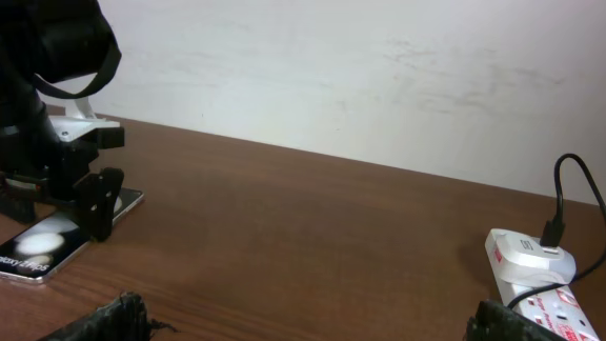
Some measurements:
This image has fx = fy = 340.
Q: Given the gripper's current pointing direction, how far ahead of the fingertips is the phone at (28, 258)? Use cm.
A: 19.7
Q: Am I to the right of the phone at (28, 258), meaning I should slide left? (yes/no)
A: yes
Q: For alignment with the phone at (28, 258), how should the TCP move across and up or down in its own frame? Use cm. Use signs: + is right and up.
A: -27.8, -12.8
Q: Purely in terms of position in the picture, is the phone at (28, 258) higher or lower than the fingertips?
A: higher
